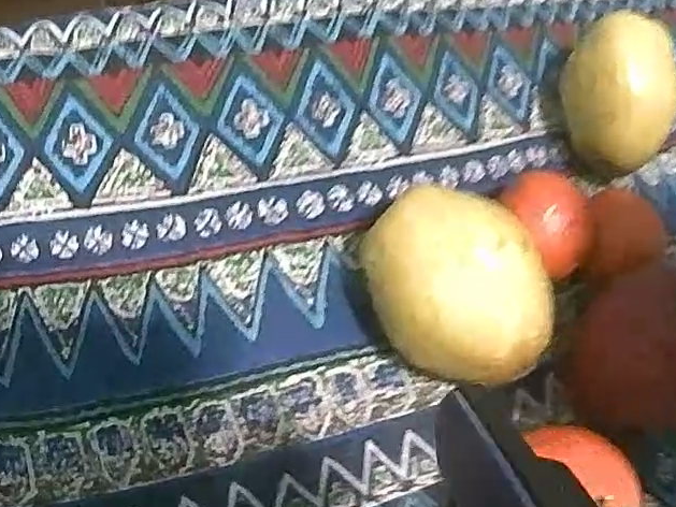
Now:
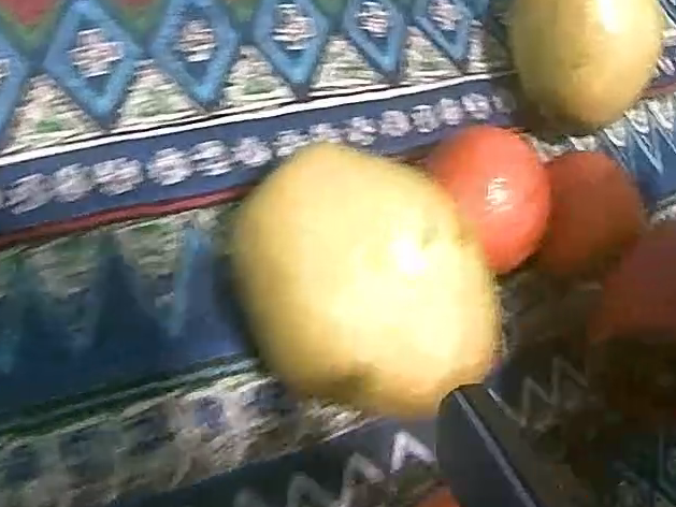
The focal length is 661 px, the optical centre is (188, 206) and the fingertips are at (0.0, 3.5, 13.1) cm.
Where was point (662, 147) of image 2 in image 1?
out of view
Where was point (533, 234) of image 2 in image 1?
[579, 254]
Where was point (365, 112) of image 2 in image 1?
[452, 163]
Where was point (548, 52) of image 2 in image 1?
[588, 112]
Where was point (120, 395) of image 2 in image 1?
[281, 370]
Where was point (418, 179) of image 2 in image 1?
[496, 211]
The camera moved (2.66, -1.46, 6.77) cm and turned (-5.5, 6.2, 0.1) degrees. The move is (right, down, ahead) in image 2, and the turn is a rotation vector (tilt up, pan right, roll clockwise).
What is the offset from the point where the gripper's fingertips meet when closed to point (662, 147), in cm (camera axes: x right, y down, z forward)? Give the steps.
In image 1: out of view, so can't triangulate
Depth by eye ≈ 25.4 cm
Right of the camera ≈ 22.6 cm
Down from the camera ≈ -2.8 cm
Offset = (right, down, depth) - fingertips = (22.6, -2.8, 25.4) - (0.0, 3.5, 13.1) = (22.6, -6.3, 12.3) cm
Would closing now pinch that exact spot? no
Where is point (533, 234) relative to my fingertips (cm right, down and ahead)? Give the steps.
In image 1: (579, 254)
Lens distortion: too large to triangulate
Depth by eye ≈ 18.5 cm
Right of the camera ≈ 10.7 cm
Down from the camera ≈ 0.9 cm
Offset = (right, down, depth) - fingertips = (10.7, 0.9, 18.5) - (0.0, 3.5, 13.1) = (10.7, -2.6, 5.4) cm
Would closing now pinch that exact spot? no
